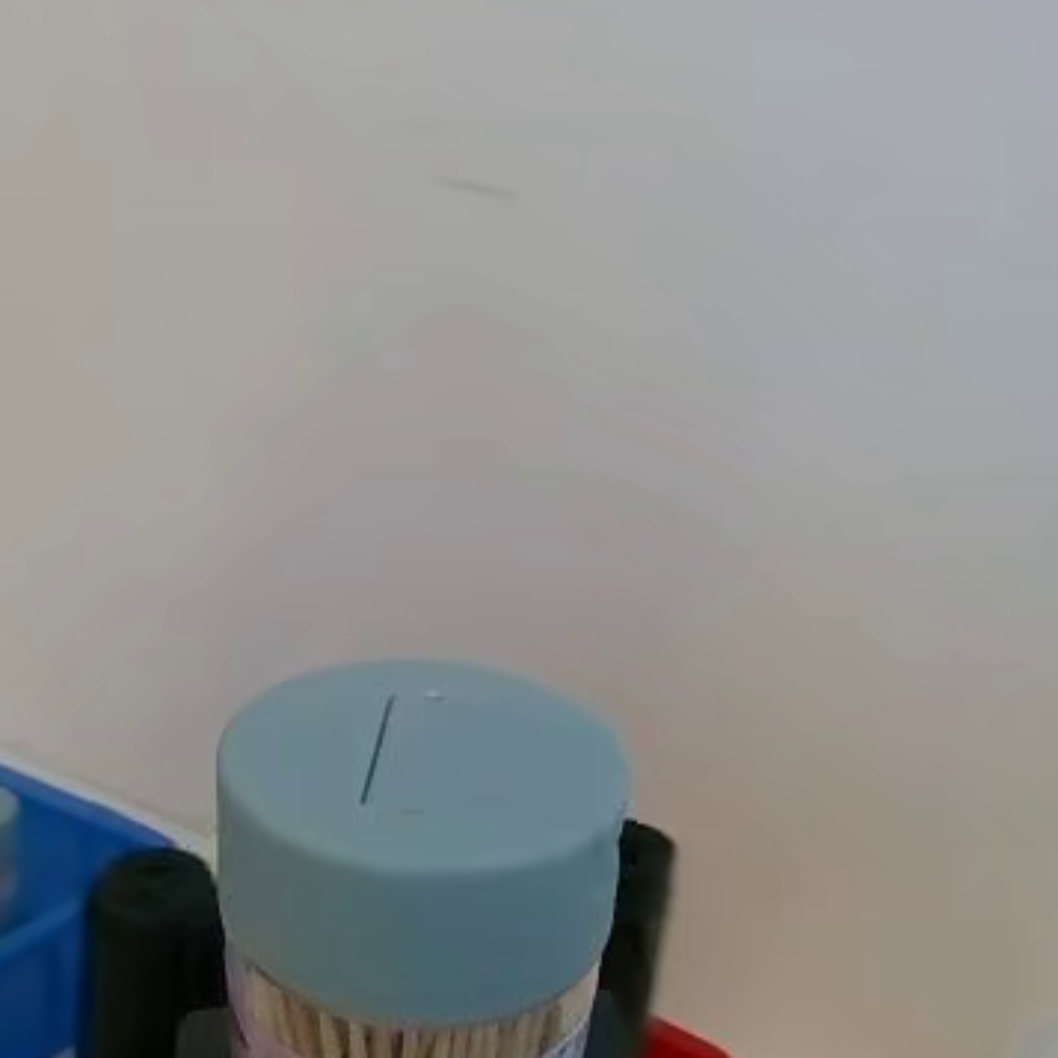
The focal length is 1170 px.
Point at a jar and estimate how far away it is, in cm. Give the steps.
Location: (419, 813)
Endpoints: (229, 979), (594, 979)
Size in pixels = 594 - 229 = 365 px
Physical size ≈ 4.0 cm
Depth = focal length × physical size / size in pixels = 1170 × 4.0 / 365 = 12.8 cm
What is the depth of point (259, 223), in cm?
53.0
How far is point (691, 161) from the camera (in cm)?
42.2
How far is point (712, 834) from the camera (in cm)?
49.3
